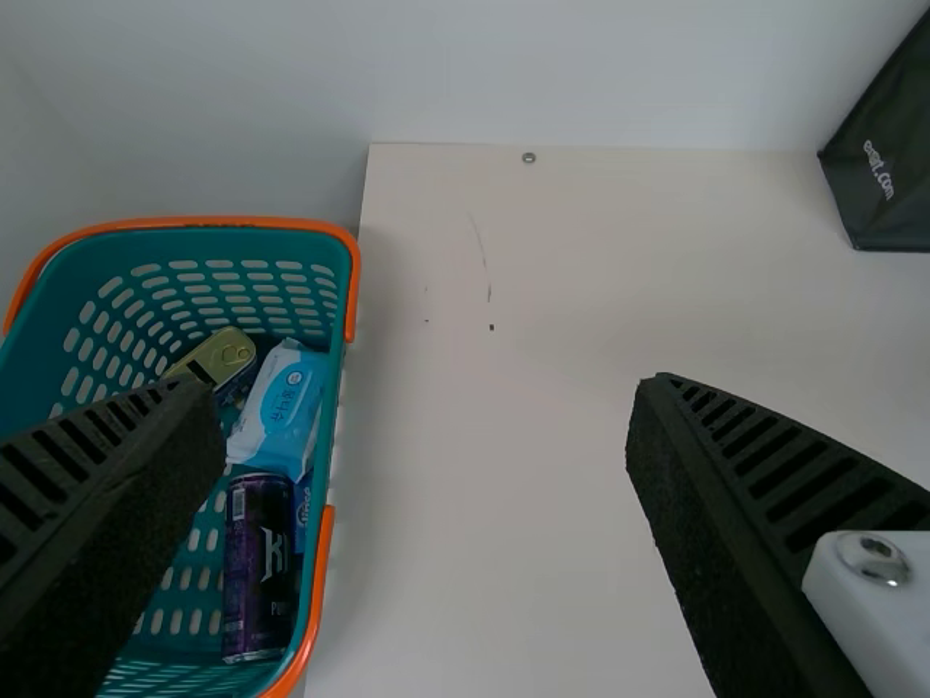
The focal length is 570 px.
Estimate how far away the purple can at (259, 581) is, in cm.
46.7
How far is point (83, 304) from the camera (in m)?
0.488
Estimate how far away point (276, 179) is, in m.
0.649
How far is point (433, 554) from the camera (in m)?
0.417
